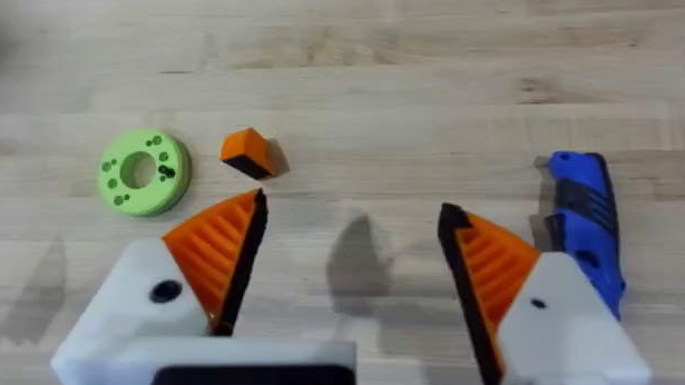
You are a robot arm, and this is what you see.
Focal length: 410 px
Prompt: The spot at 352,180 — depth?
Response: Around 39.1 centimeters.

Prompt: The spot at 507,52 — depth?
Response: Around 39.0 centimeters.

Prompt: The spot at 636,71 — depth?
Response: Around 37.1 centimeters.

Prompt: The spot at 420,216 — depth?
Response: Around 37.7 centimeters.

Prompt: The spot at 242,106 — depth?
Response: Around 41.9 centimeters.

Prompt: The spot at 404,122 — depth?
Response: Around 39.3 centimeters.

